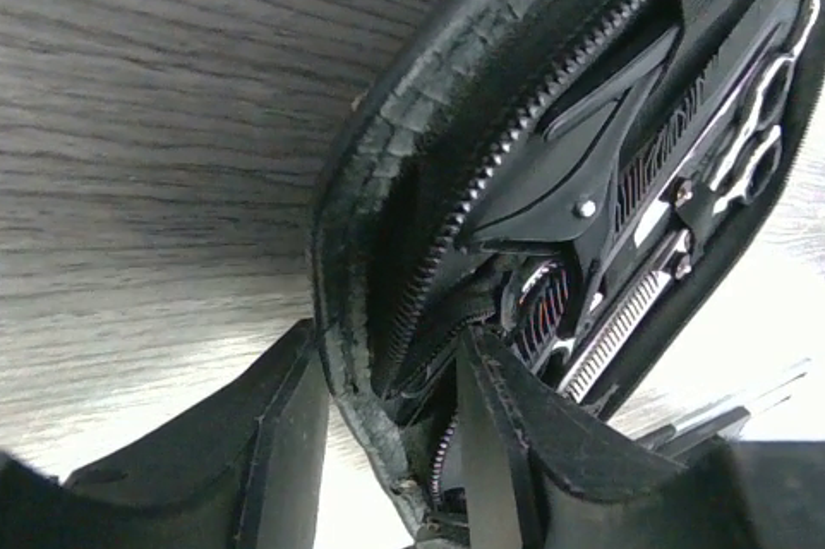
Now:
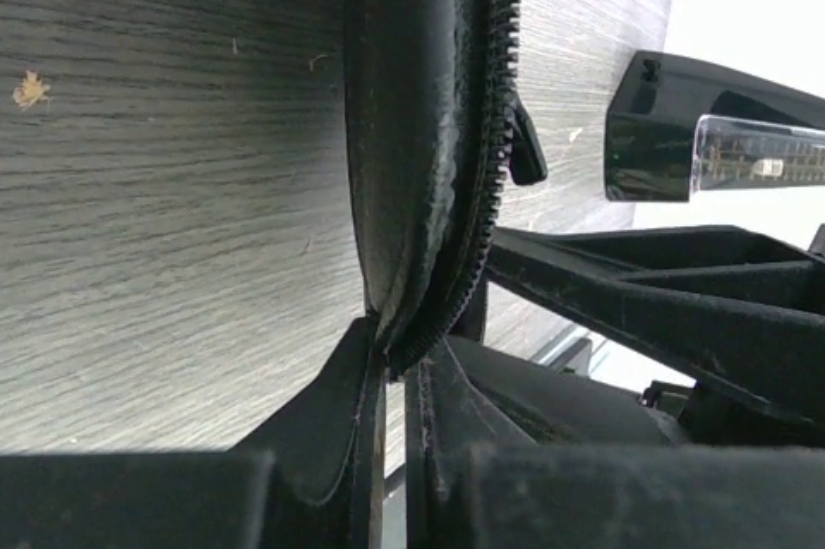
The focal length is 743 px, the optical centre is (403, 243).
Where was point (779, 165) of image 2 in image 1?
out of view
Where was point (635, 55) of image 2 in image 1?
out of view
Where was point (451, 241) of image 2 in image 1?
moved
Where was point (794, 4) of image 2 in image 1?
out of view
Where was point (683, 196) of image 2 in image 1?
out of view
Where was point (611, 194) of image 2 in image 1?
out of view
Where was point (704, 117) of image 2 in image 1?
out of view
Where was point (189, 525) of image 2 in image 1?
on the gripper
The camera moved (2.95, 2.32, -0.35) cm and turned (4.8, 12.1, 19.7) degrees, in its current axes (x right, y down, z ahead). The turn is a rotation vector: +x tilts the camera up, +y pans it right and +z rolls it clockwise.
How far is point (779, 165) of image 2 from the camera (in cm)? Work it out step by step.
Match in image 1: out of view, so can't triangulate
Depth ≈ 55.1 cm
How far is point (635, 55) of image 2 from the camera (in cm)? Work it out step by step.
Match in image 1: out of view, so can't triangulate
Depth ≈ 61.4 cm
